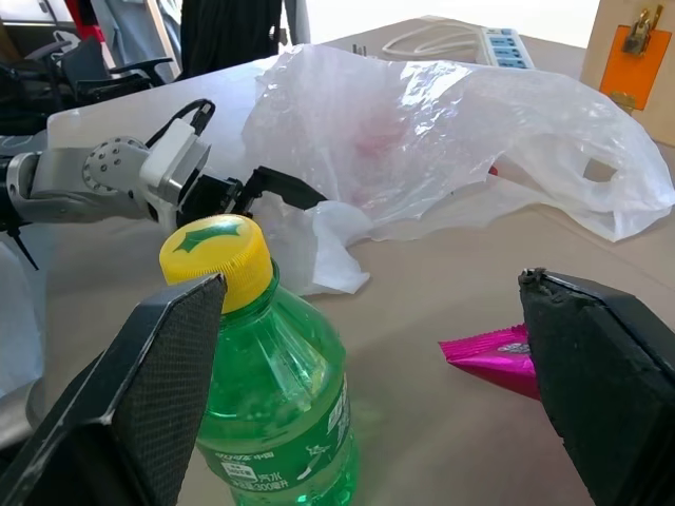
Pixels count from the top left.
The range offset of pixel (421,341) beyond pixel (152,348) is 0.195 meters.
